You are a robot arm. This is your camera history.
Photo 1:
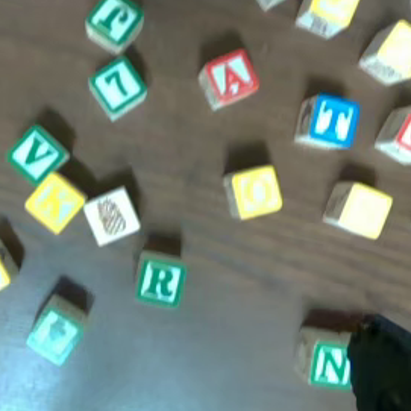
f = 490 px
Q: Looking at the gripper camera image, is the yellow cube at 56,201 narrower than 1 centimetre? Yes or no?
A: no
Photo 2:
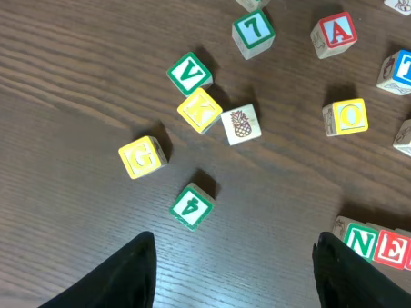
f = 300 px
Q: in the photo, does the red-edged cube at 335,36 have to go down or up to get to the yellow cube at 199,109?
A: down
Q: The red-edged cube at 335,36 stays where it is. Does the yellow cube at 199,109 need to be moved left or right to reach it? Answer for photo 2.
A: right
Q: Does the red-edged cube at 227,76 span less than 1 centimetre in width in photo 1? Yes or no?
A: no
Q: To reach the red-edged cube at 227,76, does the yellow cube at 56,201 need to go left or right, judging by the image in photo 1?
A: right
